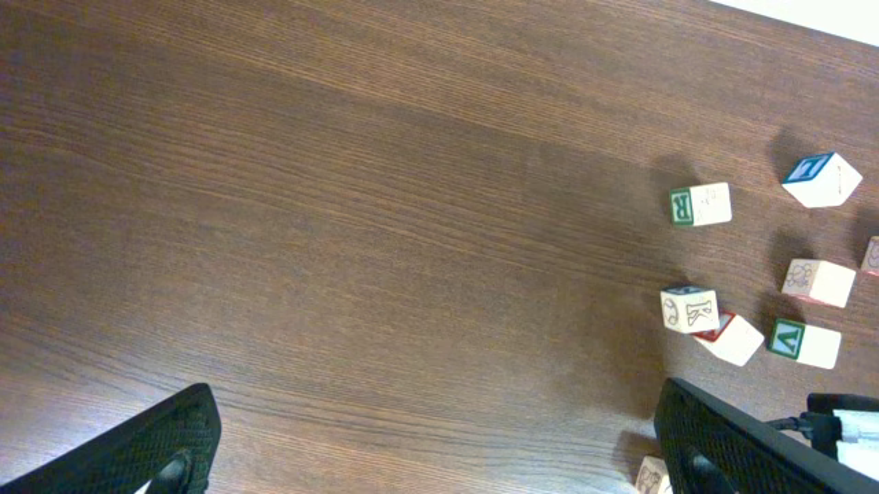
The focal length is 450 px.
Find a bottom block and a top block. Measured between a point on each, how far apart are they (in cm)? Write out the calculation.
Bottom block: pixel (806, 343), depth ≈ 35.0 cm
Top block: pixel (822, 180), depth ≈ 34.5 cm
Gap in the image plane ≈ 12.9 cm
Depth gap = 35.0 - 34.5 = 0.5 cm
Total distance = sqrt(gap in the image plane^2 + depth gap^2) = sqrt(12.9^2 + 0.5^2) = 12.9 cm
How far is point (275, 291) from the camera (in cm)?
35.5
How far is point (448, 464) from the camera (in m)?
0.37
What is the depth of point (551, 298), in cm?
36.8
